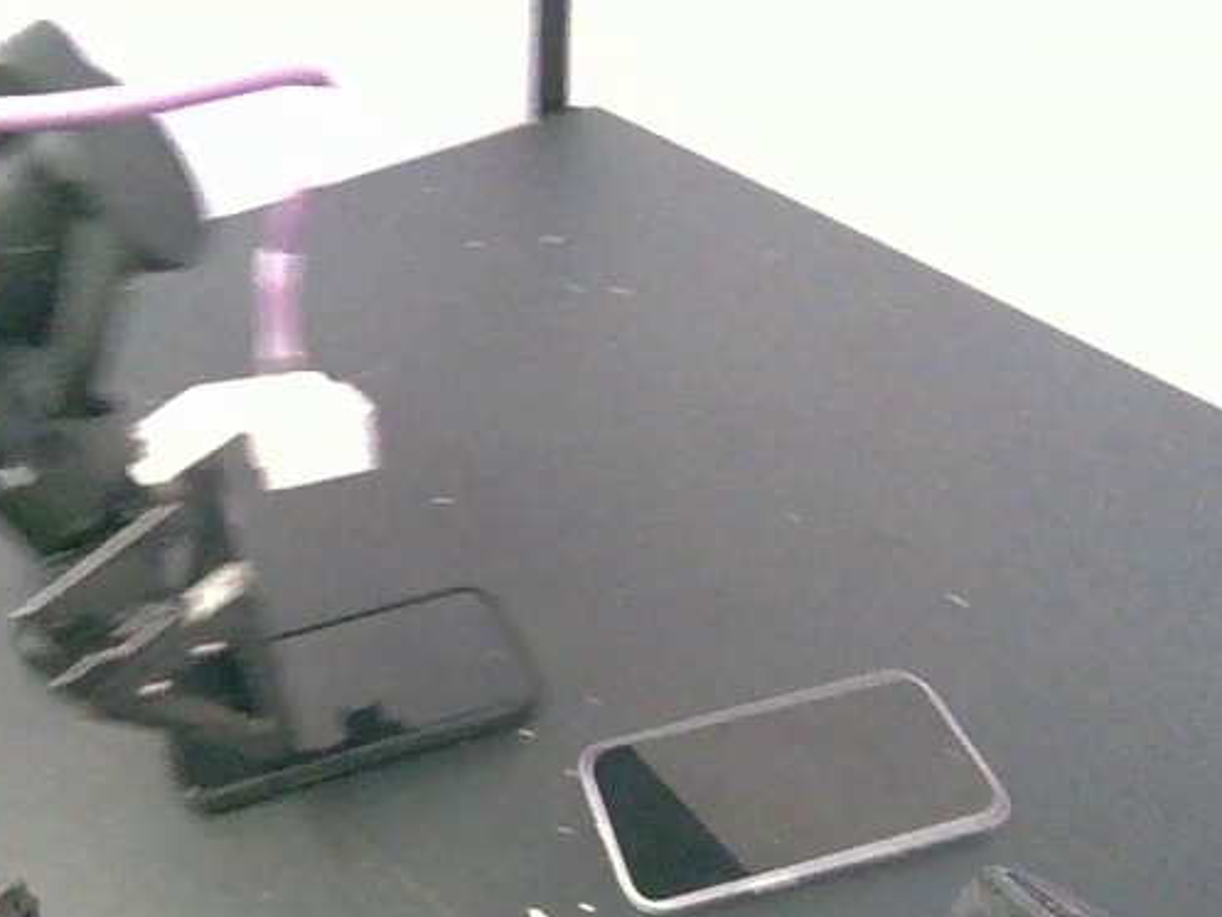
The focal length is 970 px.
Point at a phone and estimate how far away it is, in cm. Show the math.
Pixel: (760, 797)
Edge pixels: (603, 839), (971, 742)
Apparent size = √((971 − 603)² + (839 − 742)²) = 381 px
Actual size ≈ 15.0 cm
Depth = focal length × actual size / apparent size = 970 × 15.0 / 381 = 38.2 cm
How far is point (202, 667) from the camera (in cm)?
32.2
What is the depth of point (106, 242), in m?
0.25
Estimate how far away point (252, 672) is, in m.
0.33
